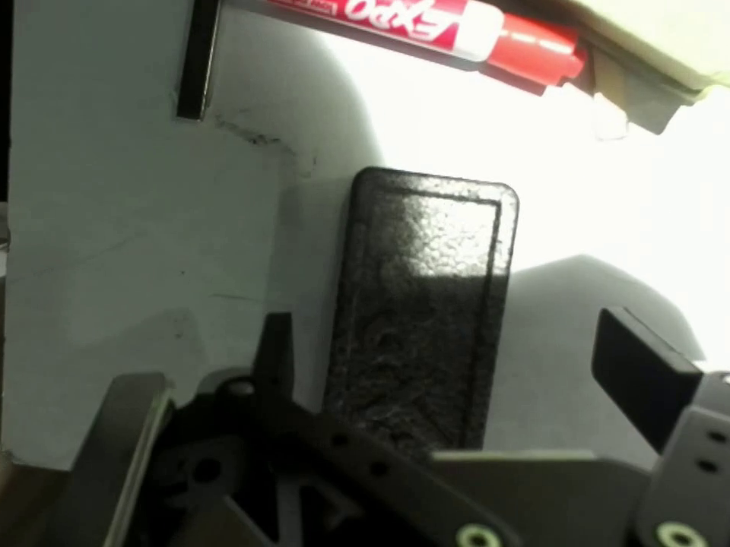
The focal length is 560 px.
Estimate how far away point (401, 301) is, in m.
0.190
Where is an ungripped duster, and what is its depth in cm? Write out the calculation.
Position in the image: (421, 305)
Endpoints: (335, 304), (499, 325)
Span in the image = √((499 - 335)² + (325 - 304)²) = 165 px
Real span ≈ 5.6 cm
Distance = focal length × real span / span in the image = 560 × 5.6 / 165 = 19.0 cm
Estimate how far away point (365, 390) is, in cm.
19.2
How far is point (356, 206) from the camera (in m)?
0.190
